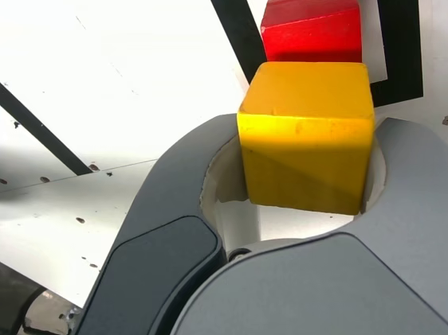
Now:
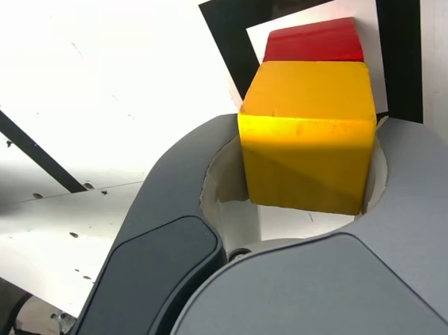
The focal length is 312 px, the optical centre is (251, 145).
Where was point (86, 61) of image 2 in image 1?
[90, 36]
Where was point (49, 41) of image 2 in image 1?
[54, 16]
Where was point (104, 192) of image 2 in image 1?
[109, 174]
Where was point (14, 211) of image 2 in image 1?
[22, 196]
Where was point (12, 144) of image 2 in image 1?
[19, 125]
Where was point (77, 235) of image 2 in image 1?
[84, 221]
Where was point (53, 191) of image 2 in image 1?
[60, 174]
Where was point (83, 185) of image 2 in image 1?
[88, 166]
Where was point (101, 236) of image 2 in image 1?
[107, 221]
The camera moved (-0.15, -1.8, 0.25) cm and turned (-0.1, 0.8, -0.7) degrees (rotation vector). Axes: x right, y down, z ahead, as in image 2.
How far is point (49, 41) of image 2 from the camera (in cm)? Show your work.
Same point in image 1: (54, 16)
Lens distortion: small
Corrected for the turn = (54, 16) rotated by (0.1, -0.8, 0.7) degrees = (49, 12)
Parallax in y = 12 - 41 = -29 px
Pixels from centre = 12 - 145 = -133 px
Depth = (focal length * move down - pixels from centre * move ahead) / parallax = (312 * (-1.8) - (-133) * 0.25) / (-29) = (-561.6 - (-33.25)) / (-29) = -528.35 / (-29) = 18.2 cm
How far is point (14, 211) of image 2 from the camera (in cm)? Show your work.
Same point in image 1: (22, 196)
Lens distortion: small
Corrected for the turn = (22, 196) rotated by (0.1, -0.8, 0.7) degrees = (15, 193)
Parallax in y = 193 - 211 = -18 px
Pixels from centre = 193 - 145 = 48 px
Depth = (focal length * move down - pixels from centre * move ahead) / parallax = (312 * (-1.8) - 48 * 0.25) / (-18) = (-561.6 - 12) / (-18) = -573.6 / (-18) = 31.9 cm
